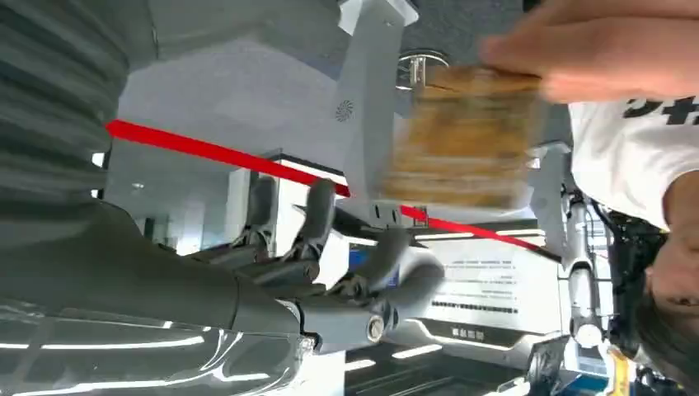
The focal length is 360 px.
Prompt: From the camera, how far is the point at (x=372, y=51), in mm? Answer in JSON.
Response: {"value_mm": 1424}

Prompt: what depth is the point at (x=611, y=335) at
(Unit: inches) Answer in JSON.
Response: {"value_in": 57.7}

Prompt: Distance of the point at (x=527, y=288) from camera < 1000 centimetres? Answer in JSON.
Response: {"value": true}

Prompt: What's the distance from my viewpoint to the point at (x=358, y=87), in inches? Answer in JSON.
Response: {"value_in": 54.8}

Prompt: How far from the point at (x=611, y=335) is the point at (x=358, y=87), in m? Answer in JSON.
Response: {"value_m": 1.455}

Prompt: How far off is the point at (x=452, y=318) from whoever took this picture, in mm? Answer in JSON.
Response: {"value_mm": 7353}

